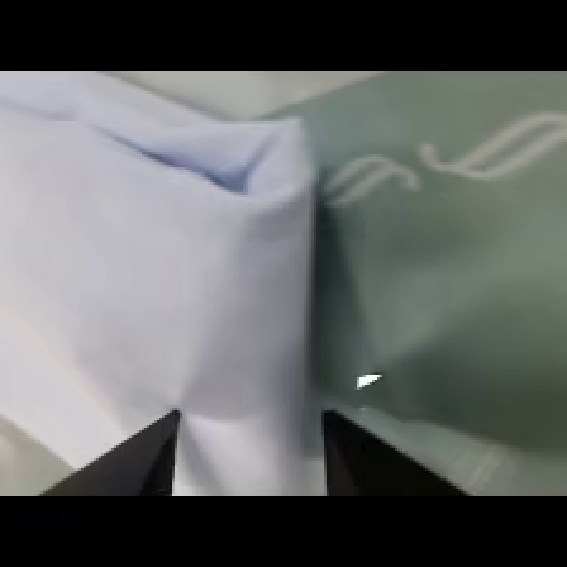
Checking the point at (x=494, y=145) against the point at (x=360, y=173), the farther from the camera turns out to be the point at (x=360, y=173).
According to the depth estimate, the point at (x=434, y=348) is 14.1 centimeters from the camera.
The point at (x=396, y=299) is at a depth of 14.2 centimeters.
